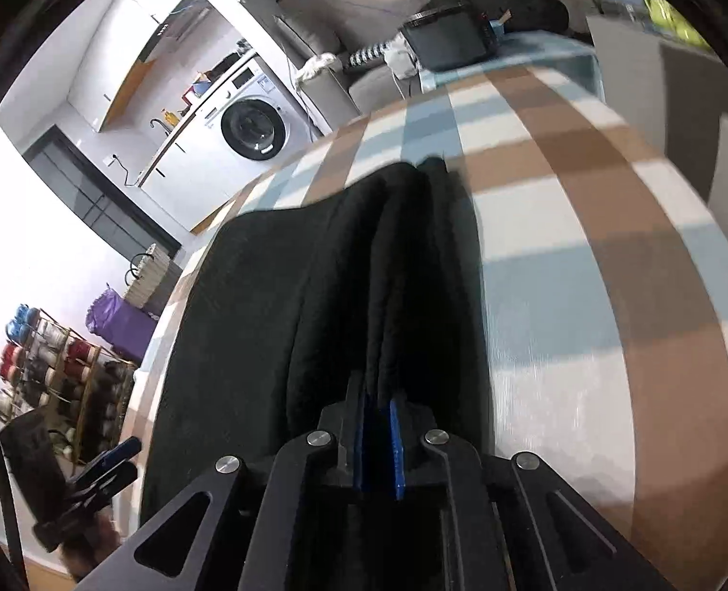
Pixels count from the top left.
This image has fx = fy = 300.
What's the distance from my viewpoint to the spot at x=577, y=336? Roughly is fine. About 0.1m
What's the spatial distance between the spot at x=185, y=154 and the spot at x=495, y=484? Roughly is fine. About 2.7m
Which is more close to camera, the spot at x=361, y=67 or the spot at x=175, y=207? The spot at x=361, y=67
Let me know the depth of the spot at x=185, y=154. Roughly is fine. About 1.9m
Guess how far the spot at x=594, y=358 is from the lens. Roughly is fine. About 0.1m
